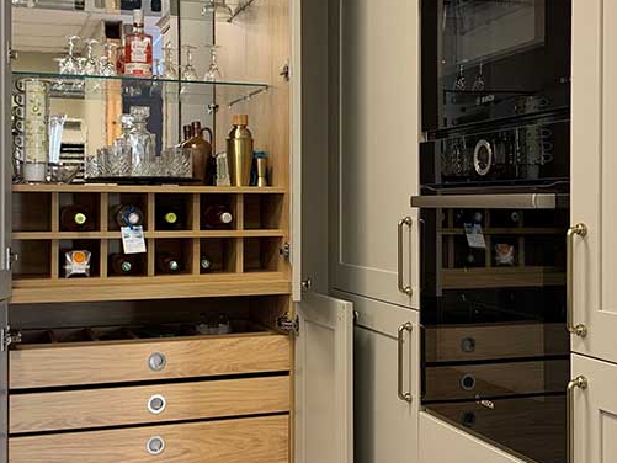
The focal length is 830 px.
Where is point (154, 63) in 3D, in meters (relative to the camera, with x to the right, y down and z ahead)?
(-0.47, -0.51, 2.54)

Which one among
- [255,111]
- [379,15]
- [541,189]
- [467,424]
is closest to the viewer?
[541,189]

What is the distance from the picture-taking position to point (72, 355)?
218 centimetres

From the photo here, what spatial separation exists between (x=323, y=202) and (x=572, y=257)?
1104 mm

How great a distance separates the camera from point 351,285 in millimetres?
2271

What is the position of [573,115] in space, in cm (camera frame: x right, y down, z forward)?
(43, -19, 135)

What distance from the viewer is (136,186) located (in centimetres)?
231

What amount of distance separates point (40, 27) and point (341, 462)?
4.83 ft

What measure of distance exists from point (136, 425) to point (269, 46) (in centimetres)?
115

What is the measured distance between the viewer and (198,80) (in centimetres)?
256

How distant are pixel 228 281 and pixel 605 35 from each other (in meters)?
1.34

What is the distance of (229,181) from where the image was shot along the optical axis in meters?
2.50

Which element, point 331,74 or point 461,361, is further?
point 331,74

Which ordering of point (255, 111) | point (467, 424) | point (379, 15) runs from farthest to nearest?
point (255, 111)
point (379, 15)
point (467, 424)

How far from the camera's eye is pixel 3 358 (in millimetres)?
2086

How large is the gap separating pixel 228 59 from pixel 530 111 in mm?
1373

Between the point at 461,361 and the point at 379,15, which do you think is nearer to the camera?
the point at 461,361

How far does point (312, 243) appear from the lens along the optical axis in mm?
2367

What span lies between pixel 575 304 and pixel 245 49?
1580mm

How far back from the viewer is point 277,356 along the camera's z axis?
2.36 metres

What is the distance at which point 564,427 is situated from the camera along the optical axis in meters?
1.38

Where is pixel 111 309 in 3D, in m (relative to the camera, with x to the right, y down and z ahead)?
(-0.63, 0.25, 2.68)

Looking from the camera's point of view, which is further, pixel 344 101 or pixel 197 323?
pixel 197 323
